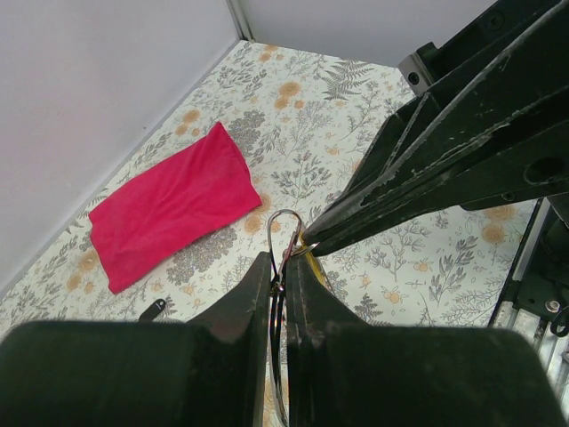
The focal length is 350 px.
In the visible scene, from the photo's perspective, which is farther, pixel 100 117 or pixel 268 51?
pixel 268 51

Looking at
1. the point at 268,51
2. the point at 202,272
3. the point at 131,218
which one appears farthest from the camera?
the point at 268,51

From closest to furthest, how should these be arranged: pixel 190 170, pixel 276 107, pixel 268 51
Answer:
pixel 190 170 < pixel 276 107 < pixel 268 51

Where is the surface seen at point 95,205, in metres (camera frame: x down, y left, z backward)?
(-0.026, 0.379, -0.681)

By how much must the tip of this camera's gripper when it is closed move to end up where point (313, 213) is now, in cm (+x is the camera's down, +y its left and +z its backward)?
(-2.6, -4.6, -39.8)

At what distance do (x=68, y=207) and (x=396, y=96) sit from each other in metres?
0.67

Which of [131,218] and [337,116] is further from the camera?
[337,116]

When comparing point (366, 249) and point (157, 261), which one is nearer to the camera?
point (366, 249)

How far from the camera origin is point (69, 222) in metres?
0.68

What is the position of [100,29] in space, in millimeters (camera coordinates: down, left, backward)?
(-340, 337, -616)

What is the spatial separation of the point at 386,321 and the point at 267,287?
0.38 meters

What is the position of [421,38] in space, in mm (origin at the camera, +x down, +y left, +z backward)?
(-339, -255, -645)

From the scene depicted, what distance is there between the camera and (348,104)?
2.133 feet

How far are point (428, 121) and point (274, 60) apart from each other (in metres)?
0.72

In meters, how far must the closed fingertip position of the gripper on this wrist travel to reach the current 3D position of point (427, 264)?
0.37

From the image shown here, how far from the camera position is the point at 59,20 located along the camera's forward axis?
22.08 inches

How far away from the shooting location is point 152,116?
772 mm

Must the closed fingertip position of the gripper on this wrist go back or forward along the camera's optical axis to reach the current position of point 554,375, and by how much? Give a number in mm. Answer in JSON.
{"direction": "forward", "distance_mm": 220}

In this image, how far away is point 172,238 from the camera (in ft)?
1.85

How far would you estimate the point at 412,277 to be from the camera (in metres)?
0.46

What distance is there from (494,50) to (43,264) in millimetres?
751

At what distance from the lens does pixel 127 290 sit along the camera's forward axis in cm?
56.0

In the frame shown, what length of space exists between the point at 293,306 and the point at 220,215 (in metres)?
0.50

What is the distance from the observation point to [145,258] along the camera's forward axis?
1.837 feet

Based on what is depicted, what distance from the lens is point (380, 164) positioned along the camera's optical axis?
0.502 ft

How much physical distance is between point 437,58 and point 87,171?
28.31 inches

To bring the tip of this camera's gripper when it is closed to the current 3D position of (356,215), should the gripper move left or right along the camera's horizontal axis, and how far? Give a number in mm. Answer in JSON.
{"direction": "right", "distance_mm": 29}
